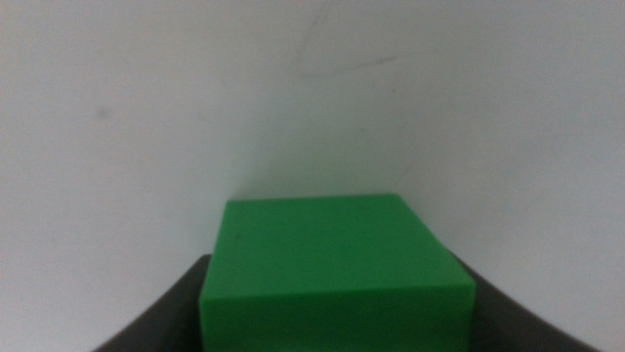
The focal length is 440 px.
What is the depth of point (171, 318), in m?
0.085
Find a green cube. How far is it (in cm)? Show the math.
Position in the image: (335, 278)
Edges: (207, 273), (466, 273)
Size in the image = 466 - 207 = 259 px
True size ≈ 5.5 cm
Depth = focal length × true size / size in the image = 440 × 5.5 / 259 = 9.3 cm
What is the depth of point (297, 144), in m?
0.128
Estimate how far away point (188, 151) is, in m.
0.125
